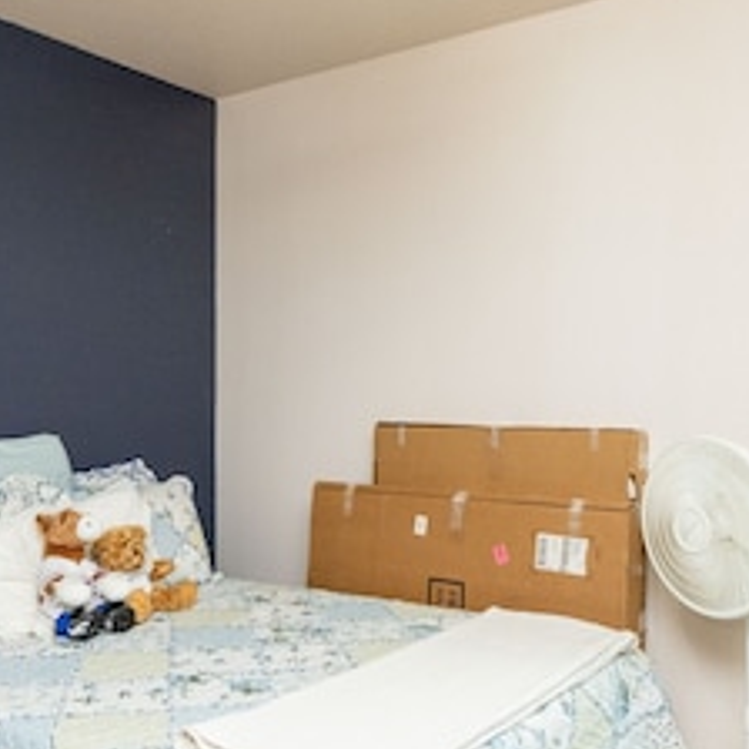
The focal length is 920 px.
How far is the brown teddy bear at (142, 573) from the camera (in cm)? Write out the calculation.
Edges: (104, 529), (183, 610)
True size: about 31.5 cm
Size in pixels = sqrt((183 - 104)^2 + (610 - 529)^2) = 113 px
Distance from the camera = focal length * true size / size in pixels = 920 * 31.5 / 113 = 256.5 cm
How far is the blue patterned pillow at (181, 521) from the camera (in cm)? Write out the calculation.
Edges: (170, 476), (197, 581)
True size: about 35.6 cm
Size in pixels = sqrt((197 - 170)^2 + (581 - 476)^2) = 108 px
Distance from the camera = focal length * true size / size in pixels = 920 * 35.6 / 108 = 303.3 cm
